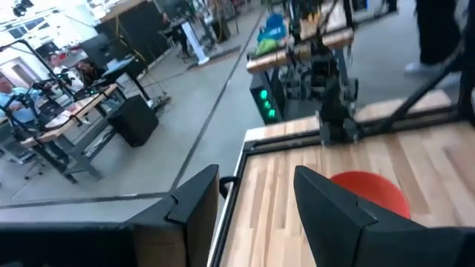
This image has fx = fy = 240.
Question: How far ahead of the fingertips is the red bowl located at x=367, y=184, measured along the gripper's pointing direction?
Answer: About 31.2cm

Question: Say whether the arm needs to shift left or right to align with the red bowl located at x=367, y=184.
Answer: Right

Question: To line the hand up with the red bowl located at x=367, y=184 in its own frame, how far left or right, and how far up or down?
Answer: 23.9cm to the right, 19.4cm down

